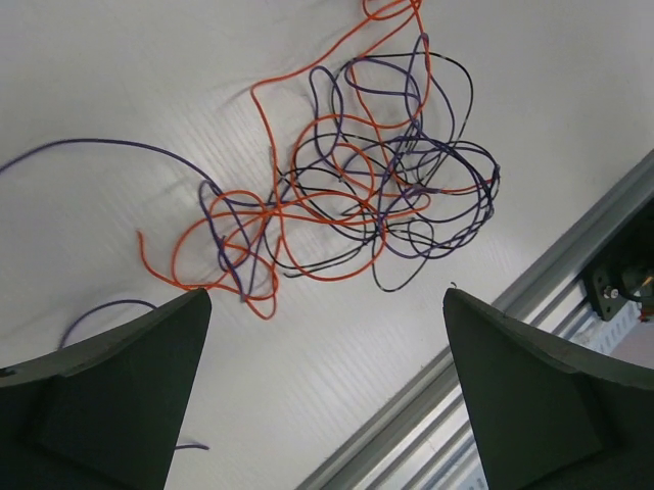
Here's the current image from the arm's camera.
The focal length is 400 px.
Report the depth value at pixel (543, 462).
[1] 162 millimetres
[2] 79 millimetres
2
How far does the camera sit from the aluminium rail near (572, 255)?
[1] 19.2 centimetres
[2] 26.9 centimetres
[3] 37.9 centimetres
3
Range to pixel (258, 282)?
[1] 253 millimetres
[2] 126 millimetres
1
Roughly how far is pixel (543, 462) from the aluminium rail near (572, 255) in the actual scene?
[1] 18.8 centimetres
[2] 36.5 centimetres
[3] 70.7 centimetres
2
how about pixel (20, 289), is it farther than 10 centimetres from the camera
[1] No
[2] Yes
2
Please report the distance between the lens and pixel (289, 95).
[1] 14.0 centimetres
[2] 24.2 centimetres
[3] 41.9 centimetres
2
